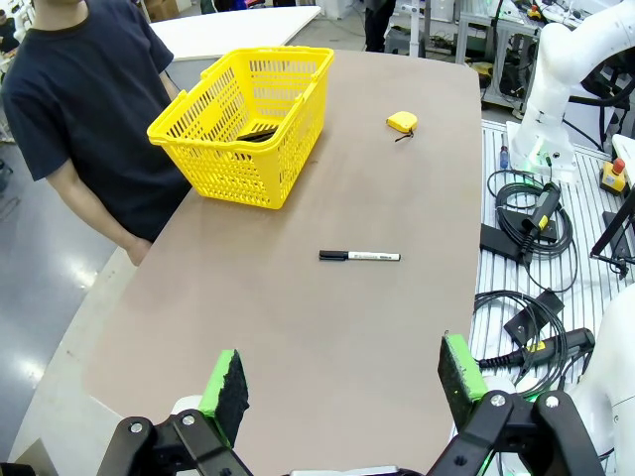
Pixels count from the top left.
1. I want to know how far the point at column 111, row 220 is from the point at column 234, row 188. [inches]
roughly 14.5 inches
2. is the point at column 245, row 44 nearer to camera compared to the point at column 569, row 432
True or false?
False
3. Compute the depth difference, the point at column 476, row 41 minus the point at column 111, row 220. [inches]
The point at column 476, row 41 sits 64.1 inches further back.
